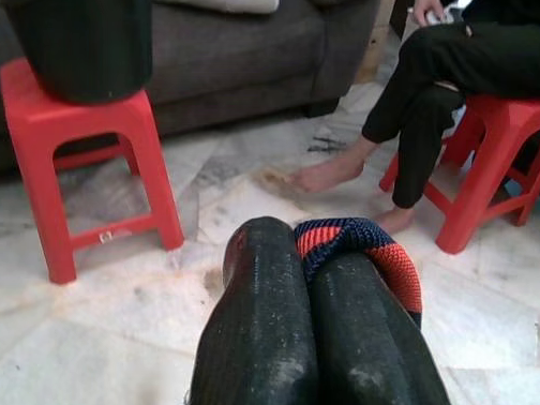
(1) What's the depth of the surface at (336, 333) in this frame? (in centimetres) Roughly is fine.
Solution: 6
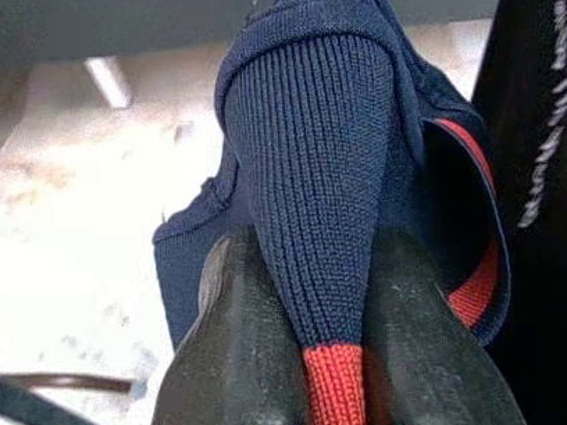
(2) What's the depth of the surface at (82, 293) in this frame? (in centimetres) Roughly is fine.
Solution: 92
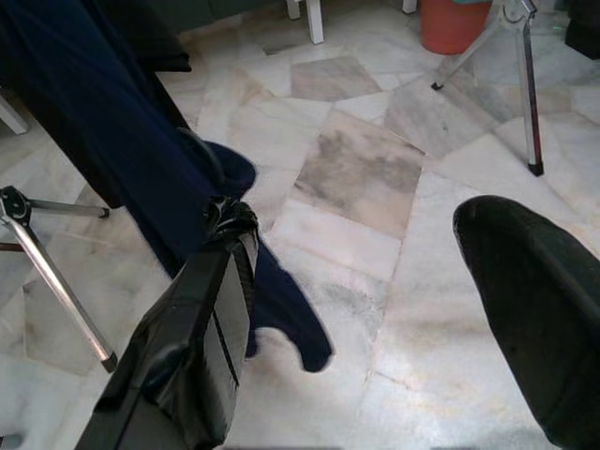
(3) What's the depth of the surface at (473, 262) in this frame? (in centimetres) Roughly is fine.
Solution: 9
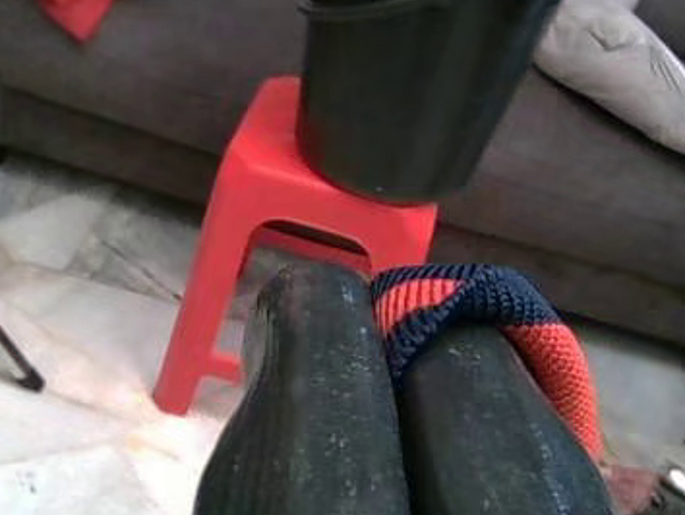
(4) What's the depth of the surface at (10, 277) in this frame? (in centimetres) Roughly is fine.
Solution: 123
